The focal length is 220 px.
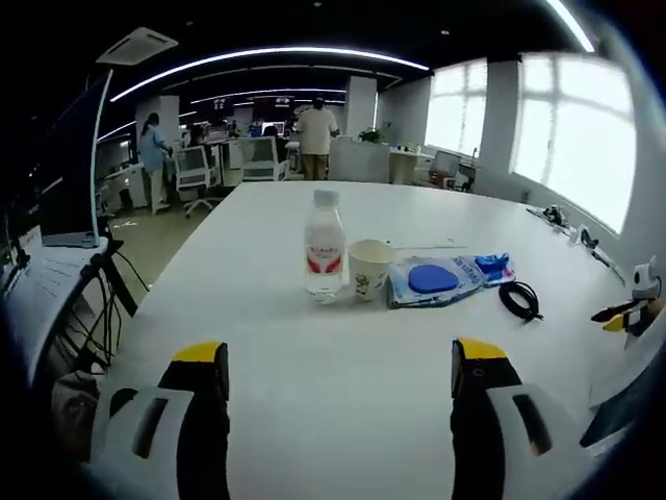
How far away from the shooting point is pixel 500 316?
1.024ft

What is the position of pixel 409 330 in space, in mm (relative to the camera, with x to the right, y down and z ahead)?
(101, 122, 295)

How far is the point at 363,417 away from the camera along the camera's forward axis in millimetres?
184

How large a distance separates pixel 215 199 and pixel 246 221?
264.9 centimetres

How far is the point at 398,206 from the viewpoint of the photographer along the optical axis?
758 millimetres

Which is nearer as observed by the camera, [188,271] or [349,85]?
[188,271]

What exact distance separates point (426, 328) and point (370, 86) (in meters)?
6.191

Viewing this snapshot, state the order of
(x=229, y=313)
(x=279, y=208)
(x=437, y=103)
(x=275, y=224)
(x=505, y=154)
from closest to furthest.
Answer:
(x=229, y=313)
(x=275, y=224)
(x=279, y=208)
(x=505, y=154)
(x=437, y=103)

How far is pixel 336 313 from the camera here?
32.1cm

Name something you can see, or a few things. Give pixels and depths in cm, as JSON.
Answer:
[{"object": "white table", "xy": [312, 417], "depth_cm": 18.1}]

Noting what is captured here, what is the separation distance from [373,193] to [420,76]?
4997 millimetres

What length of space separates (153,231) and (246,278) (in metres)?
2.734

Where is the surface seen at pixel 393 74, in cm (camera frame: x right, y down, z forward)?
(131.8, -428.8, 409.4)

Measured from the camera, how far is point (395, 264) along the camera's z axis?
1.365ft

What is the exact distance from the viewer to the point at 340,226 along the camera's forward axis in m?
0.283

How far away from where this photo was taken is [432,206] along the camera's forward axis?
795 mm

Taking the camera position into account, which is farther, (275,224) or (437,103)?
(437,103)

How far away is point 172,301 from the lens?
0.292 meters
